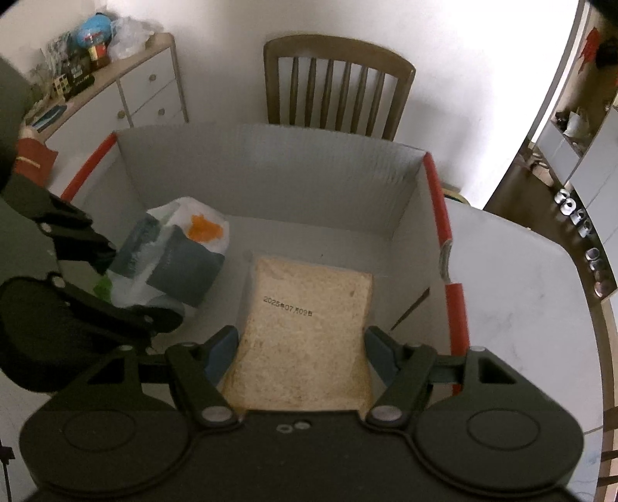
[request] How much distance lies between point (476, 186) and point (519, 85), point to point? [millimetres] Answer in JSON.
[reply] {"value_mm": 483}
[request] Determine whether point (246, 391) or point (131, 356) is closer to the camera. Answer in JSON.
[reply] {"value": "point (131, 356)"}
[request] Tell me the distance from the camera to point (476, 186). [millimetres] Answer in JSON.
[reply] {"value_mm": 1004}
